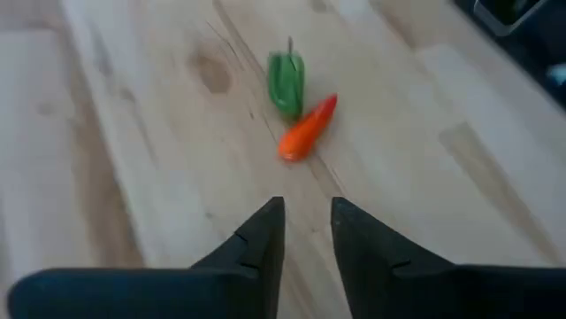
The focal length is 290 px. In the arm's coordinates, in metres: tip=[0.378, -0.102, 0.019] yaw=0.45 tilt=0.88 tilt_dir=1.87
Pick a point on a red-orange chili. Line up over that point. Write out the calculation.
Red-orange chili: pixel (305, 137)
Where the gripper would land: (294, 235)
Offset right in the image ~ 0.005 m
Offset up in the image ~ 0.051 m
Image right, in the arm's axes = (cos(yaw), sin(yaw)) = (cos(0.45), sin(0.45)) = (0.900, 0.435)
Image up, in the arm's axes = (-sin(yaw), cos(yaw)) = (-0.435, 0.900)
Move = offset right * image right + offset up * image up = 0.005 * (0.900, 0.435) + 0.051 * (-0.435, 0.900) = (-0.018, 0.048) m
Target = tip + move = (0.378, -0.102) + (-0.018, 0.048) = (0.360, -0.054) m
Length of the move = sqrt((-0.018)**2 + 0.048**2) = 0.051 m
Lined up before moving (within 0.02 m)? 0.051 >= 0.02, so no
